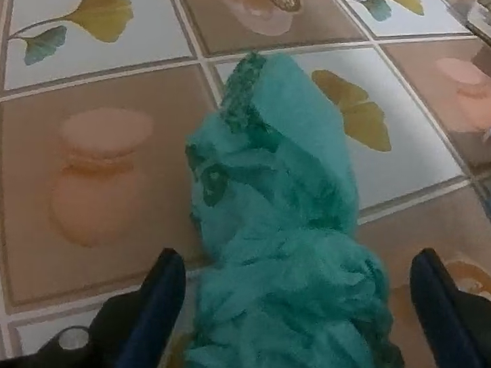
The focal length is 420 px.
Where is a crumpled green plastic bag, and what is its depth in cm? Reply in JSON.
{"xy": [286, 276], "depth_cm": 9.9}
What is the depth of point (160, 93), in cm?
17.5
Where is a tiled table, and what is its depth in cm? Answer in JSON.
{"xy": [22, 175], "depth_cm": 13.6}
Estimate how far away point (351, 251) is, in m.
0.10
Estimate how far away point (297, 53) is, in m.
0.21
